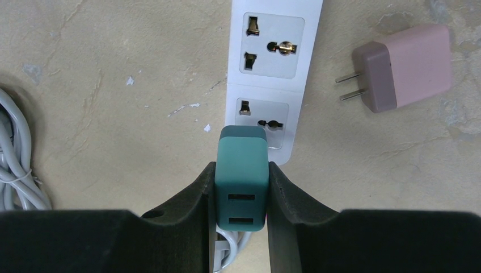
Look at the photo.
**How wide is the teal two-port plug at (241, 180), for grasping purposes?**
2.5 cm

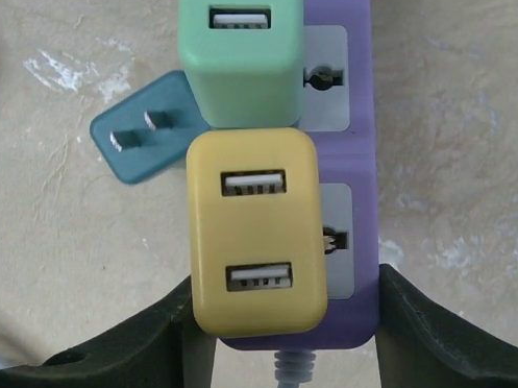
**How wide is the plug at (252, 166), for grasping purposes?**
2.8 cm

